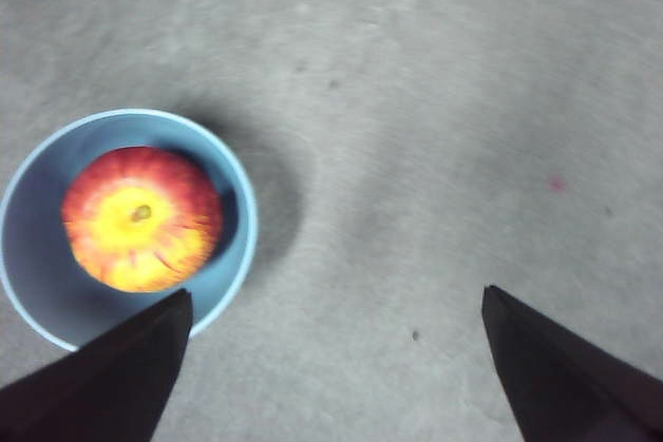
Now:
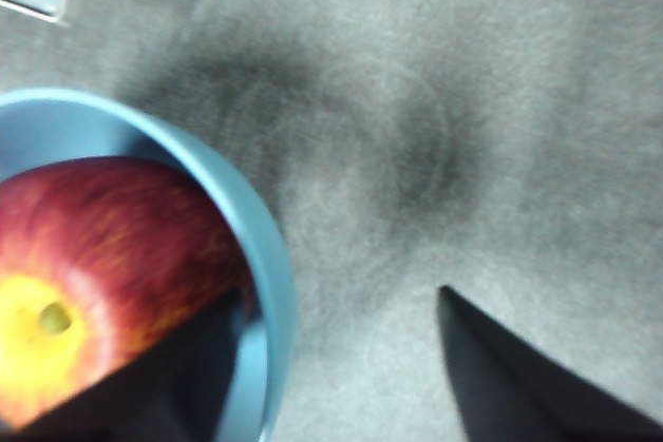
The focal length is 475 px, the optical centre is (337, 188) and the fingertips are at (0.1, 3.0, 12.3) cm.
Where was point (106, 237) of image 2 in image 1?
[178, 175]
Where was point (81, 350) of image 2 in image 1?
[162, 223]
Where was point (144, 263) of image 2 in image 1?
[195, 188]
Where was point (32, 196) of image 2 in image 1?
[143, 153]
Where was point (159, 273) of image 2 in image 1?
[200, 195]
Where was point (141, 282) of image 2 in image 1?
[194, 196]
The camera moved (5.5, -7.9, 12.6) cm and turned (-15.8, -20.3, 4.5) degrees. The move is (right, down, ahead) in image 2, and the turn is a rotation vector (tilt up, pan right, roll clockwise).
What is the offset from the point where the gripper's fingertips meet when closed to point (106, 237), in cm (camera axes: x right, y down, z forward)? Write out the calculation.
In image 1: (178, 175)
Lens distortion: small
Corrected for the turn = (178, 175) rotated by (15.8, 20.3, -4.5) degrees = (344, 49)
Parallax in x = 344 − 106 = 238 px
Pixels from centre = 344 − 337 = 7 px
Depth = (focal length × move right − pixels from centre × move ahead) / parallax = (475 × 5.5 − 7 × 12.6) / 238 = (2612.5 − 88.2) / 238 = 2524.3 / 238 = 10.6 cm
Right of the camera = (x − centre x) × depth / focal length = (106 − 337) × 10.6 / 475 = -5.2 cm
Down from the camera = (y − centre y) × depth / focal length = (237 − 188) × 10.6 / 475 = 1.1 cm
Offset = (right, down, depth) − fingertips = (-5.2, 1.1, 10.6) − (0.1, 3.0, 12.3) = (-5.3, -1.9, -1.7) cm
Between the fingers? no
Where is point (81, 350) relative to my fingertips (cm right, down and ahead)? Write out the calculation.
In image 1: (162, 223)
Lens distortion: small
Corrected for the turn = (162, 223) rotated by (15.8, 20.3, -4.5) degrees = (335, 98)
Parallax in x = 335 − 81 = 254 px
Pixels from centre = 335 − 337 = -2 px
Depth = (focal length × move right − pixels from centre × move ahead) / parallax = (475 × 5.5 − (-2) × 12.6) / 254 = (2612.5 − (-25.2)) / 254 = 2637.7 / 254 = 10.4 cm
Right of the camera = (x − centre x) × depth / focal length = (81 − 337) × 10.4 / 475 = -5.6 cm
Down from the camera = (y − centre y) × depth / focal length = (350 − 188) × 10.4 / 475 = 3.5 cm
Offset = (right, down, depth) − fingertips = (-5.6, 3.5, 10.4) − (0.1, 3.0, 12.3) = (-5.7, 0.5, -1.9) cm
Between the fingers? no
